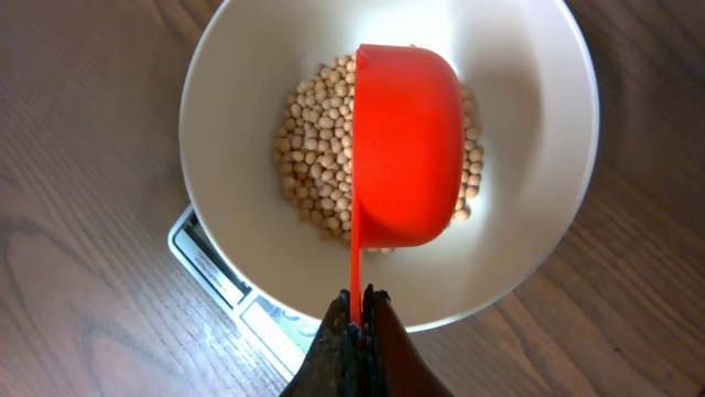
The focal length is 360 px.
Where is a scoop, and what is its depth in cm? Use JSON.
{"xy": [408, 121], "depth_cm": 9.3}
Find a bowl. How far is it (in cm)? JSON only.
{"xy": [510, 43], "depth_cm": 15.5}
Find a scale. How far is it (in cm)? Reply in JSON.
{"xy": [280, 331], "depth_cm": 23.7}
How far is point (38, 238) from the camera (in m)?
0.294
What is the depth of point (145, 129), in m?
0.279
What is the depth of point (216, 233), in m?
0.157
